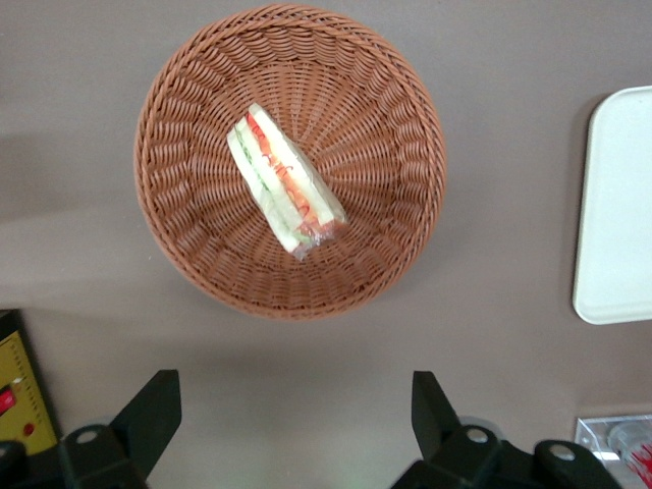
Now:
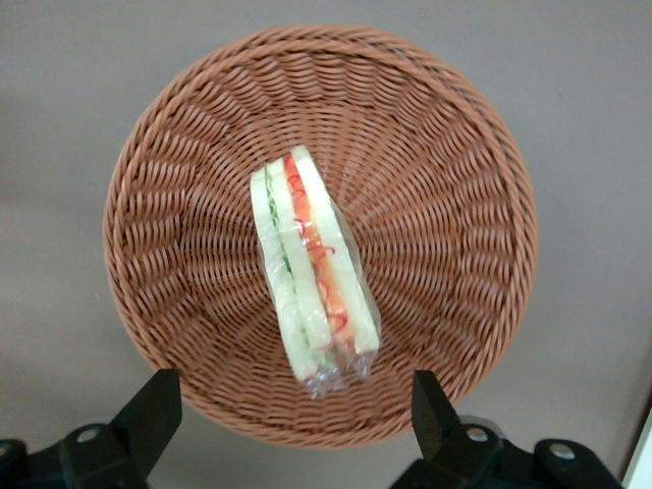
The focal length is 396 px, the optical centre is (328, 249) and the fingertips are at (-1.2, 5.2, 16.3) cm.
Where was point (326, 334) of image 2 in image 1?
[299, 219]
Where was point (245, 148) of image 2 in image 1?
[216, 118]
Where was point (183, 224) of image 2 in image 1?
[192, 187]
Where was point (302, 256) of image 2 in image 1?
[273, 177]
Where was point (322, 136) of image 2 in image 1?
[268, 91]
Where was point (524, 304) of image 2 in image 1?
[443, 169]
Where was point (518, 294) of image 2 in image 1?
[437, 165]
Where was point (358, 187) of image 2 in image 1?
[304, 122]
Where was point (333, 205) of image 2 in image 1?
[286, 138]
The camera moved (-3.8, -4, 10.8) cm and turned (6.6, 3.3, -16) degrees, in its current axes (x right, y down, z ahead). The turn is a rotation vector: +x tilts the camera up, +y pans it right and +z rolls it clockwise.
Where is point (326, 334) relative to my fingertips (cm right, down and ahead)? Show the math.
Same point in image 1: (299, 219)
Lens distortion: small
With the camera's turn undone = (299, 219) rotated by (-6.6, -3.3, 16) degrees = (279, 254)
Disparity in y = 254 − 334 = -80 px
Pixels from centre = 254 − 249 = 5 px
Depth = (focal length × move down − pixels from centre × move ahead) ÷ disparity = (396 × (-4) − 5 × 10.8) ÷ (-80) = (-1584 − 54) ÷ (-80) = -1638 ÷ (-80) = 20.5 cm
Right of the camera = (x − centre x) × depth ÷ focal length = (326 − 328) × 20.5 ÷ 396 = -0.1 cm
Down from the camera = (y − centre y) × depth ÷ focal length = (334 − 249) × 20.5 ÷ 396 = 4.4 cm
From the fingertips = (right, down, depth) − fingertips = (-0.1, 4.4, 20.5) − (-1.2, 5.2, 16.3) = (1.1, -0.8, 4.2) cm
Between the fingers? no
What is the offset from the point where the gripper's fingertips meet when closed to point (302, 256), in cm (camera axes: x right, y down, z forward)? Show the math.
Same point in image 1: (273, 177)
Lens distortion: small
With the camera's turn undone = (273, 177) rotated by (-6.6, -3.3, 16) degrees = (267, 207)
Disparity in y = 207 − 256 = -49 px
Pixels from centre = 207 − 249 = -42 px
Depth = (focal length × move down − pixels from centre × move ahead) ÷ disparity = (396 × (-4) − (-42) × 10.8) ÷ (-49) = (-1584 − (-453.6)) ÷ (-49) = -1130.4 ÷ (-49) = 23.1 cm
Right of the camera = (x − centre x) × depth ÷ focal length = (302 − 328) × 23.1 ÷ 396 = -1.5 cm
Down from the camera = (y − centre y) × depth ÷ focal length = (256 − 249) × 23.1 ÷ 396 = 0.4 cm
From the fingertips = (right, down, depth) − fingertips = (-1.5, 0.4, 23.1) − (-1.2, 5.2, 16.3) = (-0.3, -4.8, 6.8) cm
Between the fingers? no
